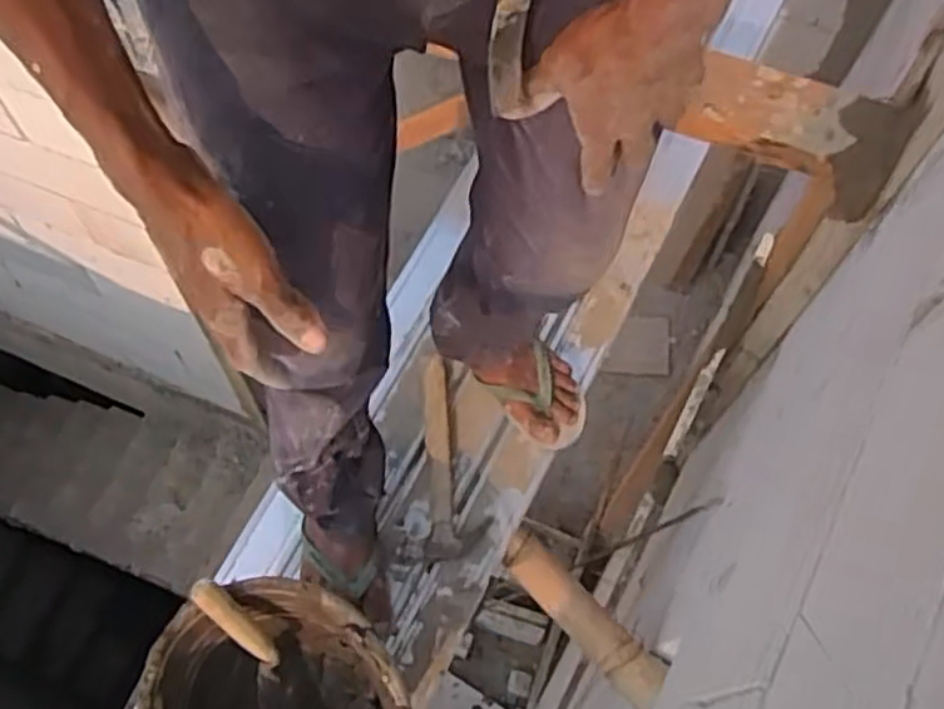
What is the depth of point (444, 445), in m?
1.147
